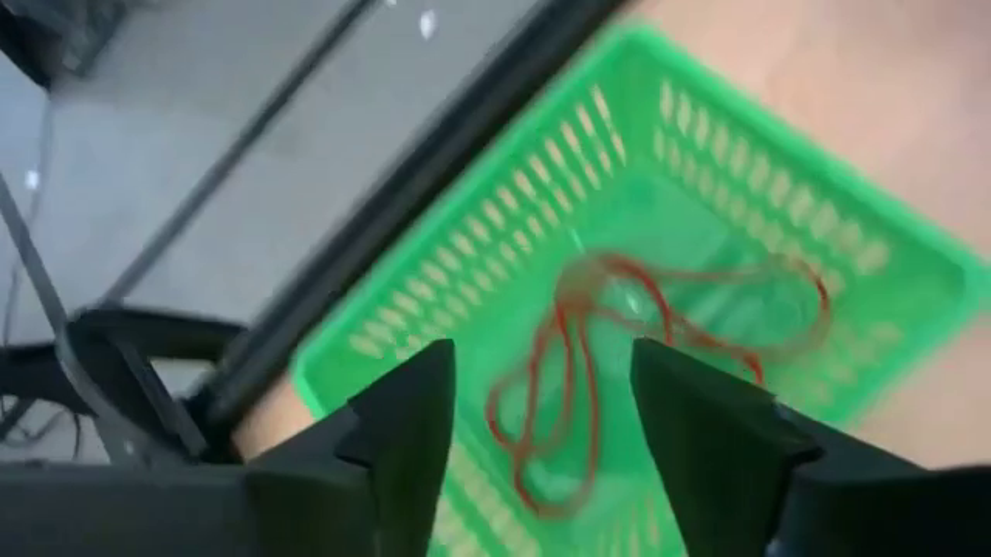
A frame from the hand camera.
lateral correction for the basket at x=728, y=172: Right
the basket at x=728, y=172 ahead of fingertips along the approach axis: 0.053 meters
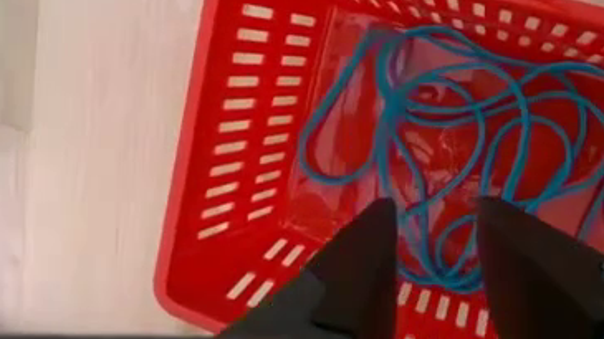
lateral correction for the red basket at x=247, y=81: Left
the red basket at x=247, y=81 ahead of fingertips along the approach axis: 0.061 meters
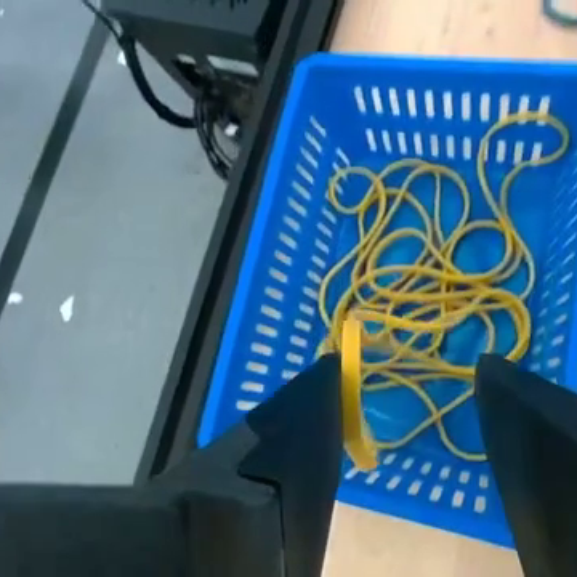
lateral correction for the blue basket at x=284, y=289: Left
the blue basket ahead of fingertips along the approach axis: 0.090 meters
